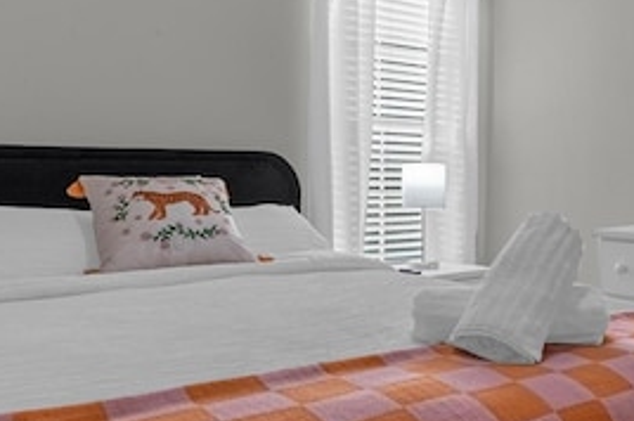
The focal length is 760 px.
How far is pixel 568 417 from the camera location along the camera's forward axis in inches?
48.0

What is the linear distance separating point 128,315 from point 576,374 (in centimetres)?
104

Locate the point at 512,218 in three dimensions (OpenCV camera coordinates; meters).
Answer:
(1.08, 0.05, 4.09)

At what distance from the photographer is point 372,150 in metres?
3.93

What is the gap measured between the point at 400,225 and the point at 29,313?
239cm

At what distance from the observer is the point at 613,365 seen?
1403mm

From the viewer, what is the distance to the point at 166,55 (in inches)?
132

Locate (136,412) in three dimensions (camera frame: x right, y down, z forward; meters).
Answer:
(-0.26, 0.30, 1.20)

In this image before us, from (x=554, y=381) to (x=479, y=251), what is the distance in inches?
116

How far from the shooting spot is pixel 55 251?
255cm

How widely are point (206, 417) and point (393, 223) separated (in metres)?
2.93

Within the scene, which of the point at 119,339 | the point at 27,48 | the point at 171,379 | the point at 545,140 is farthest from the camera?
the point at 545,140

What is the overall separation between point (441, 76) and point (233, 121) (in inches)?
46.6

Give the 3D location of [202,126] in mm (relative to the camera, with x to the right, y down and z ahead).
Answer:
(-480, -371, 3454)

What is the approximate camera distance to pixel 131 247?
2.54 meters

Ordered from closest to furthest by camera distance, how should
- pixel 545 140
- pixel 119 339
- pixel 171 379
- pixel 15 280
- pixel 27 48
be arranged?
pixel 171 379, pixel 119 339, pixel 15 280, pixel 27 48, pixel 545 140

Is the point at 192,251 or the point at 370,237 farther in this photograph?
the point at 370,237

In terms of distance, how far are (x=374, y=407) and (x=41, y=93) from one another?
238cm

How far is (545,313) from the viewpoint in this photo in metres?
1.50

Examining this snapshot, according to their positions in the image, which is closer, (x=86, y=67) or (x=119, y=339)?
(x=119, y=339)

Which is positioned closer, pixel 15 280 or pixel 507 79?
pixel 15 280

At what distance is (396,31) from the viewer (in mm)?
3961

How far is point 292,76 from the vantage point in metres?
3.65
